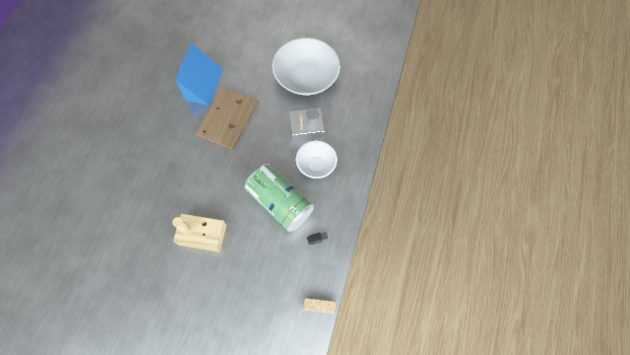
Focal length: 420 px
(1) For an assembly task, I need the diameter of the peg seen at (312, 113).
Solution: About 0.027 m
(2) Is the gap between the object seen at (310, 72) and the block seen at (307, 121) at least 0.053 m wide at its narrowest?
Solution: No
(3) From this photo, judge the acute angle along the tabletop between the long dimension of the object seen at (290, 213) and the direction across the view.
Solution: About 44°
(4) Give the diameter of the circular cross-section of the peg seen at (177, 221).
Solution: About 0.017 m
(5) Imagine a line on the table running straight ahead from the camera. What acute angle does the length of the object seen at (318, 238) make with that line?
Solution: About 71°
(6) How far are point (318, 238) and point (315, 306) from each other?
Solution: About 0.122 m
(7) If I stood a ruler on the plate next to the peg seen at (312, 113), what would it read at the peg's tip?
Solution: About 0.020 m
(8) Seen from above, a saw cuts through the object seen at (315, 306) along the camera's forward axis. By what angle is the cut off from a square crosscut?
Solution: About 6°
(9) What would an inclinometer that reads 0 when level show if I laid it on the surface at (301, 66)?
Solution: About 0°
